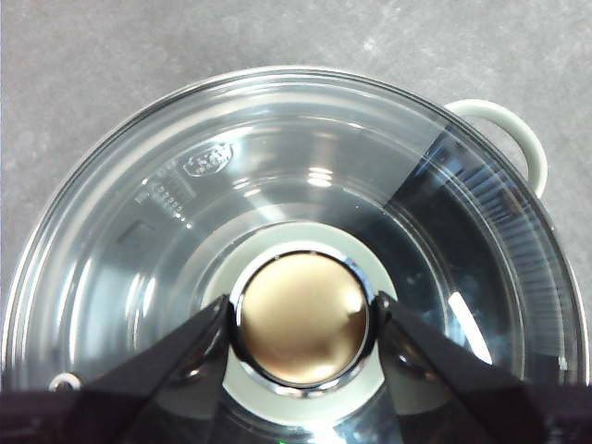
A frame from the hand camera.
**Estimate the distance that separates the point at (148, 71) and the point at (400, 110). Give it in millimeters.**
The distance of the point at (148, 71) from the point at (400, 110) is about 261 millimeters.

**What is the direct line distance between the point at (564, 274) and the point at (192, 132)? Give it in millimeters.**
The vector from the point at (564, 274) to the point at (192, 132) has a length of 166 millimeters.

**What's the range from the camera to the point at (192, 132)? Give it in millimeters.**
The distance from the camera to the point at (192, 132) is 181 millimeters.

